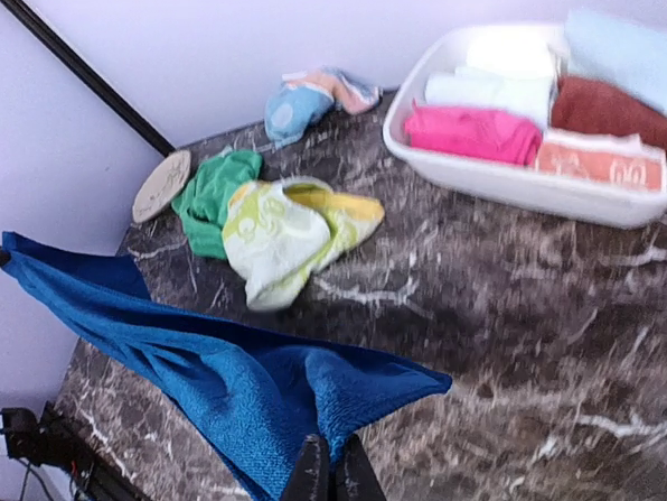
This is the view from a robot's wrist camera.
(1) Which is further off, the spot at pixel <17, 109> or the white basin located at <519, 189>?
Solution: The spot at pixel <17, 109>, I'd say.
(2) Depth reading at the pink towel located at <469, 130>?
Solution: The depth is 387mm.
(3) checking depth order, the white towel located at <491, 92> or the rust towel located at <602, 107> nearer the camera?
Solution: It's the rust towel.
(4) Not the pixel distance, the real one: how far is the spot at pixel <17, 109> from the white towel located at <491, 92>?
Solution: Just about 929mm.
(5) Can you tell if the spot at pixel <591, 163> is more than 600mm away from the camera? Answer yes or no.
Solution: no
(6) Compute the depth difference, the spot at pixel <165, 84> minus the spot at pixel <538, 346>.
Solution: Roughly 459mm farther from the camera.
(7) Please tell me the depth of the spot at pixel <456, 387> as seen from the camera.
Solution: It's roughly 329mm from the lens.
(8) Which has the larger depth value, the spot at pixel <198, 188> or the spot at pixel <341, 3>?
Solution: The spot at pixel <198, 188> lies farther out.
